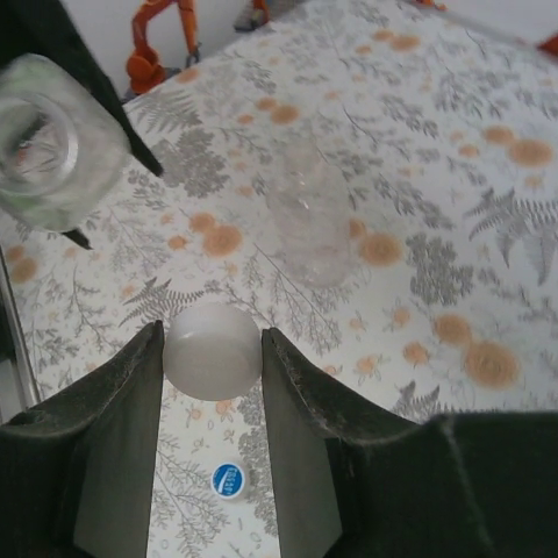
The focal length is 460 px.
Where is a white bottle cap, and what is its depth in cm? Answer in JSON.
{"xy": [228, 477], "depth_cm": 36.8}
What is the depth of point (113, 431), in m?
0.076
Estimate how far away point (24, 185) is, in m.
0.169
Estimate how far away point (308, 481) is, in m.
0.072
